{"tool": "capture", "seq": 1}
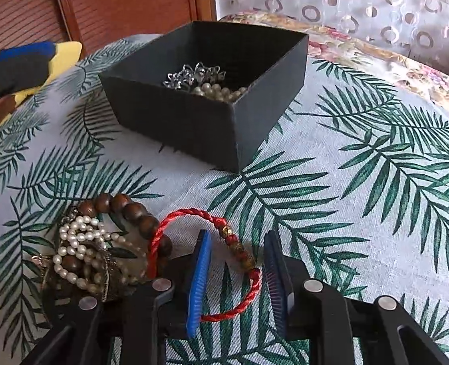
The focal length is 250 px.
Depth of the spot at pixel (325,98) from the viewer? 204 millimeters
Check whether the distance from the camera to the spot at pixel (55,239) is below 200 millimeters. yes
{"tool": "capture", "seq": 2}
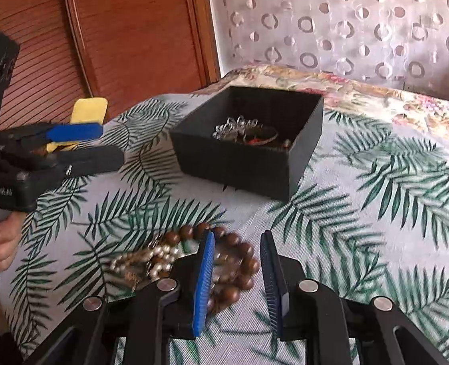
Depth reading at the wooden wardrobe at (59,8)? 585 millimeters
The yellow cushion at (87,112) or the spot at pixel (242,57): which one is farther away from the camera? the spot at pixel (242,57)
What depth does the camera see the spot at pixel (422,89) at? 1387 millimeters
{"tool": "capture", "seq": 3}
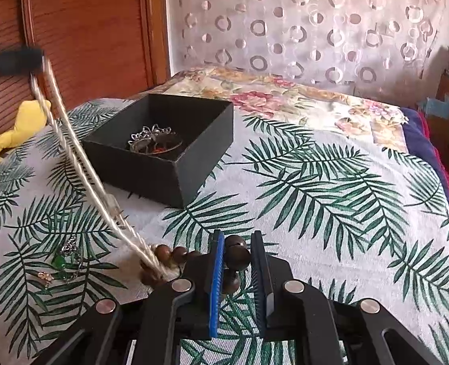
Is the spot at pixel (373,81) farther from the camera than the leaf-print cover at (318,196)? yes
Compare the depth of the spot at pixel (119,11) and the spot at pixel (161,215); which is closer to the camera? the spot at pixel (161,215)
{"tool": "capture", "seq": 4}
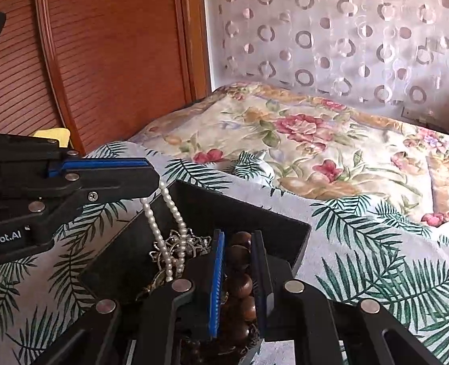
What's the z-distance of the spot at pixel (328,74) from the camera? 1663 millimeters
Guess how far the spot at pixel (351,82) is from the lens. 1597 millimeters
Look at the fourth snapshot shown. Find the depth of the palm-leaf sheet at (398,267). 180 millimeters
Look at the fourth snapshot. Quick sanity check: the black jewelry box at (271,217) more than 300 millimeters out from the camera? no
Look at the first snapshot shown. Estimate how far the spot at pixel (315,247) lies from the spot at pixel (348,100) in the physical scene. 153 millimeters
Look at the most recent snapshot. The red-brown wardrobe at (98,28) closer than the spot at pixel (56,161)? no
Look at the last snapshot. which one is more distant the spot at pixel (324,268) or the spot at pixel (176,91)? the spot at pixel (176,91)
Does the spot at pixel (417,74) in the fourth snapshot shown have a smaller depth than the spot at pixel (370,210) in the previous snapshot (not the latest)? no
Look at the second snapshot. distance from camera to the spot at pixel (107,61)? 849 millimeters
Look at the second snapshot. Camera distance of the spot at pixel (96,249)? 209 millimeters
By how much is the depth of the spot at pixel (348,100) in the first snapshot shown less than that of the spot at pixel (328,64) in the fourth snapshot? 1413 millimeters
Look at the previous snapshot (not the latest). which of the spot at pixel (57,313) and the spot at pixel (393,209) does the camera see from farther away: the spot at pixel (393,209)
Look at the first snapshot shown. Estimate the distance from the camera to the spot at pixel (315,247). 124 millimeters
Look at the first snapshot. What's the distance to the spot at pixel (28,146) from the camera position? 218 millimeters
